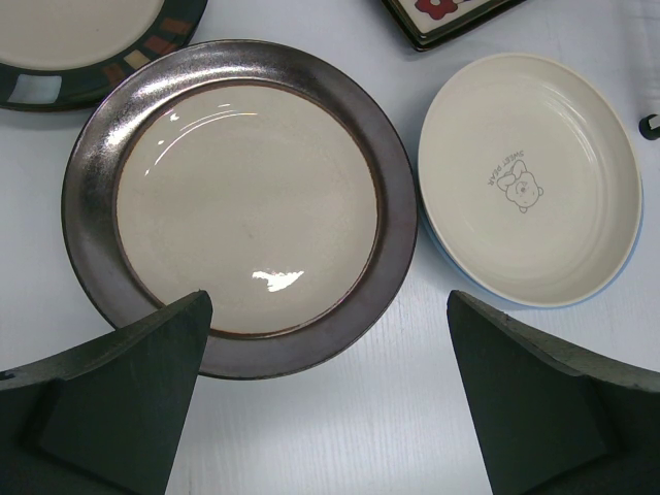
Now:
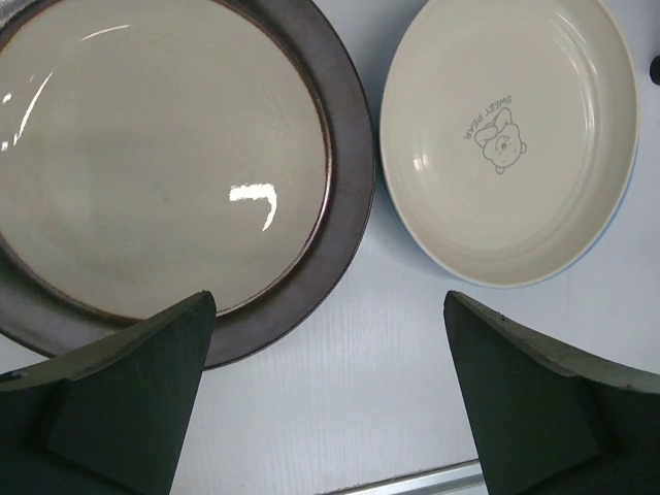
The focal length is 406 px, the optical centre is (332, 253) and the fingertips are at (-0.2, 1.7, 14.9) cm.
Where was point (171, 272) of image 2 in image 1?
[253, 294]
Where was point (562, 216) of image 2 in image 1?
[588, 247]
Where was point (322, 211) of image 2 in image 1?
[376, 241]
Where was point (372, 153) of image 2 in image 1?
[415, 192]
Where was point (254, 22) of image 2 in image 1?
[318, 104]
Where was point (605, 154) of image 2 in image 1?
[615, 194]
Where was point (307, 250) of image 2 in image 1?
[365, 272]
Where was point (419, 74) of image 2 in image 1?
[445, 134]
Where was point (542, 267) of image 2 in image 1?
[579, 289]
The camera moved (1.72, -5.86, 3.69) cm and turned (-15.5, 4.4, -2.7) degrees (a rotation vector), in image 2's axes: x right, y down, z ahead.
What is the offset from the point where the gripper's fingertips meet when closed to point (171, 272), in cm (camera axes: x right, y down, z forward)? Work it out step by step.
Match in image 1: (253, 294)
Lens distortion: small
Without the rotation = (253, 294) rotated by (15.5, -4.4, 2.7) degrees = (220, 178)
Parallax in y = 178 - 272 = -94 px
Pixels from centre = 178 - 253 = -75 px
Depth = (focal length * move down - pixels from centre * move ahead) / parallax = (406 * (-5.86) - (-75) * 3.69) / (-94) = (-2379.16 - (-276.75)) / (-94) = -2102.41 / (-94) = 22.4 cm
Right of the camera = (x - centre x) * depth / focal length = (171 - 332) * 22.4 / 406 = -8.9 cm
Down from the camera = (y - centre y) * depth / focal length = (272 - 253) * 22.4 / 406 = 1.0 cm
Offset = (right, down, depth) - fingertips = (-8.9, 1.0, 22.4) - (-0.2, 1.7, 14.9) = (-8.7, -0.7, 7.5) cm
Is that point where the fingertips would close? no
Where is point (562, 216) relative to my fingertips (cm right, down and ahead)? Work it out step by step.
Match in image 1: (588, 247)
Lens distortion: small
Without the rotation = (588, 247) rotated by (15.5, -4.4, 2.7) degrees = (557, 148)
Parallax in y = 148 - 216 = -68 px
Pixels from centre = 148 - 253 = -105 px
Depth = (focal length * move down - pixels from centre * move ahead) / parallax = (406 * (-5.86) - (-105) * 3.69) / (-68) = (-2379.16 - (-387.45)) / (-68) = -1991.71 / (-68) = 29.3 cm
Right of the camera: about 16.8 cm
Down from the camera: about -2.8 cm
Offset = (right, down, depth) - fingertips = (16.8, -2.8, 29.3) - (-0.2, 1.7, 14.9) = (17.0, -4.5, 14.4) cm
Is that point where the fingertips would close? no
